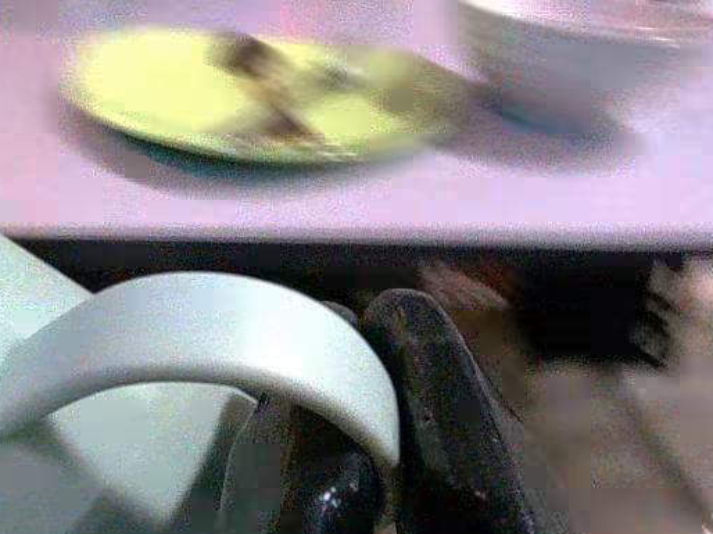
which farther the spot at (31,298) or the spot at (468,11)	the spot at (468,11)
the spot at (99,85) camera depth	28 cm
front-most of the spot at (99,196), the spot at (508,169)	the spot at (99,196)
the spot at (193,225) depth estimate	22 cm
